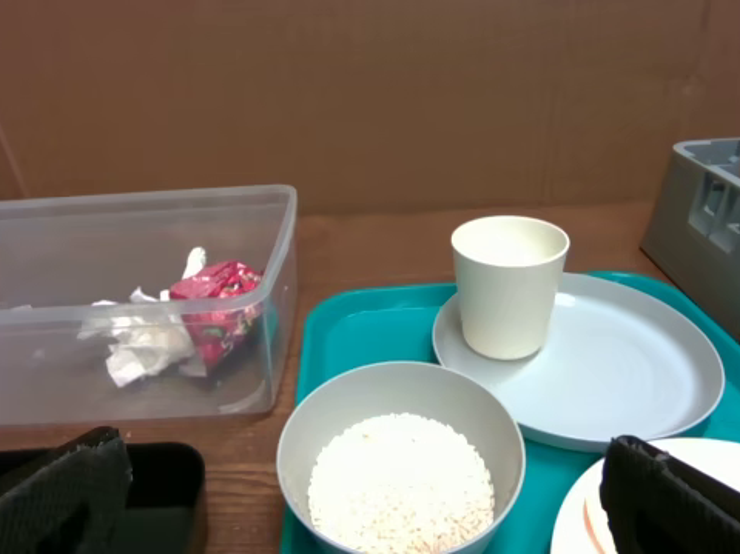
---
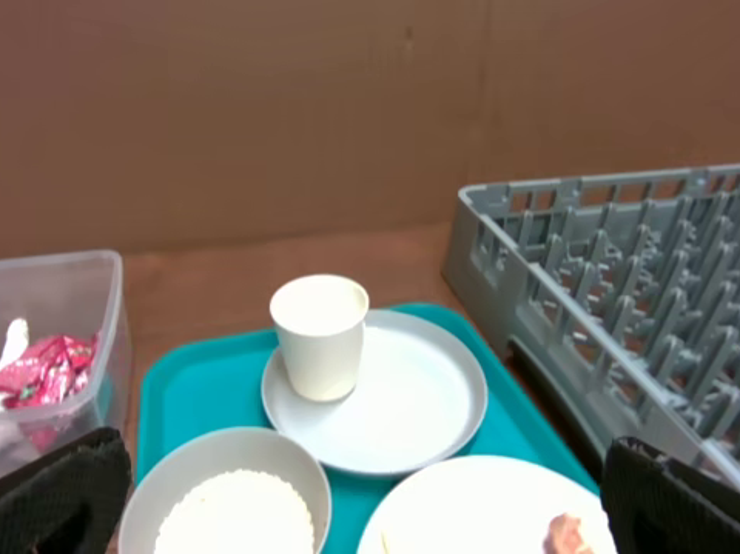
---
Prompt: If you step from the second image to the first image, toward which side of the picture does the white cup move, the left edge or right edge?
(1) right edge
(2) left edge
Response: (1)

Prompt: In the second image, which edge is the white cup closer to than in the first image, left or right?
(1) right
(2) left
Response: (2)

